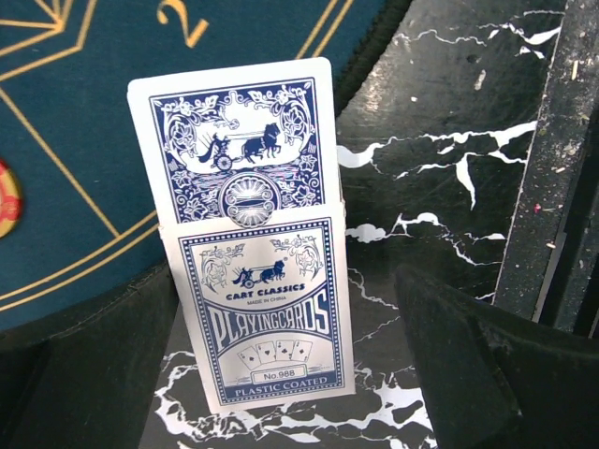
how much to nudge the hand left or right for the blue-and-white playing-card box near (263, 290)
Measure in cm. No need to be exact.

1 to the left

